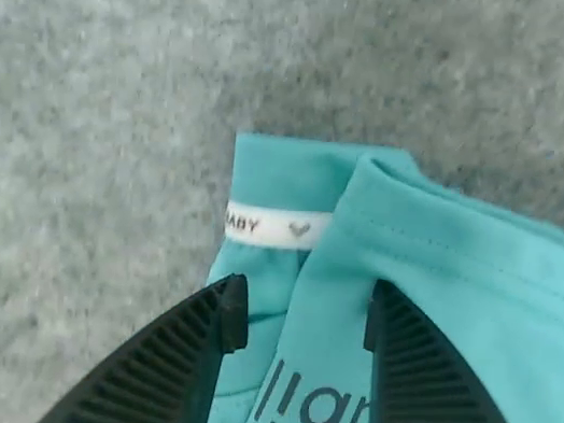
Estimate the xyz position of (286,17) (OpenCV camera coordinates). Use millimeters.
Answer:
(1, -55, 137)

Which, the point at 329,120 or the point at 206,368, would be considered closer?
the point at 206,368

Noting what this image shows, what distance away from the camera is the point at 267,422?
137mm

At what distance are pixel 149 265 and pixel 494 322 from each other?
99 mm

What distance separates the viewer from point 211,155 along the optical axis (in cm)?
14.3

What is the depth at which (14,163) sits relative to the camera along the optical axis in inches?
5.57

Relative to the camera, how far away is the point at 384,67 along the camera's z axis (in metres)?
0.14

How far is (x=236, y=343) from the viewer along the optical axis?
12.2 centimetres

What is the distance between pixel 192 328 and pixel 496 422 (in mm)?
63

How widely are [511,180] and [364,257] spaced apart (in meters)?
0.06

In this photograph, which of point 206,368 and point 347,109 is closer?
point 206,368

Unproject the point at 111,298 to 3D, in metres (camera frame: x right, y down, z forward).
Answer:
(-0.053, 0.027, 0.149)

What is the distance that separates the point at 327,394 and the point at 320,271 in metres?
0.03

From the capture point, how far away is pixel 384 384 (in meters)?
0.09

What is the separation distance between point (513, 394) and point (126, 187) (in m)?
0.12

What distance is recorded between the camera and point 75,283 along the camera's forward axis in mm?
148

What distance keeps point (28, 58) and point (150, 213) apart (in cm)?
5.5

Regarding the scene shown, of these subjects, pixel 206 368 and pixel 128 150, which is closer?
pixel 206 368

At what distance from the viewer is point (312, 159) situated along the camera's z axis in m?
0.13

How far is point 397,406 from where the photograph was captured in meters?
0.09

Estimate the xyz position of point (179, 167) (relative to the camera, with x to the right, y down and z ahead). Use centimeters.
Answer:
(-3.0, -1.3, 14.3)
